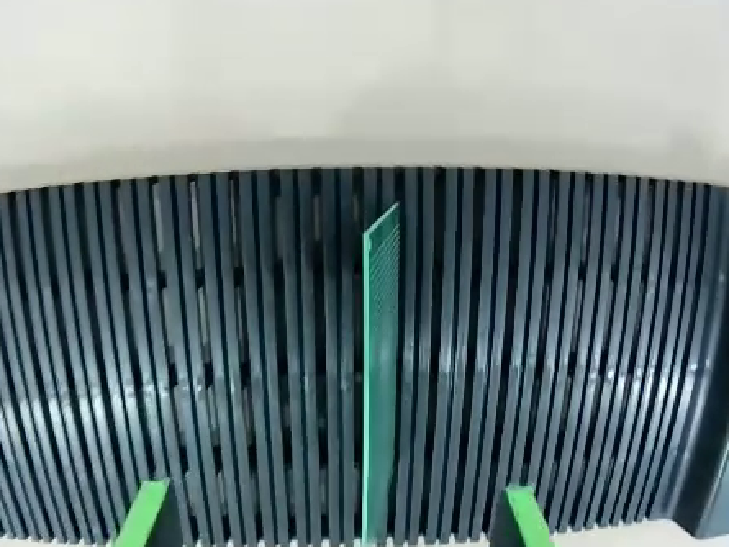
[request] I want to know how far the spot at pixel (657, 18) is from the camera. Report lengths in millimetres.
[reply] 236 mm from the camera.
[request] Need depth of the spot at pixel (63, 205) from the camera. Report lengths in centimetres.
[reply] Close to 21.7 cm.
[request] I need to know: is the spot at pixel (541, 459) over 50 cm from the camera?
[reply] No
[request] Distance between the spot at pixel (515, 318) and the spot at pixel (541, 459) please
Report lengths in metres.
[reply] ~0.075 m
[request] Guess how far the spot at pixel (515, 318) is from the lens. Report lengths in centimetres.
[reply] 24.1 cm, roughly.
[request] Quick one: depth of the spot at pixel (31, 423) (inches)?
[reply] 9.2 in from the camera.
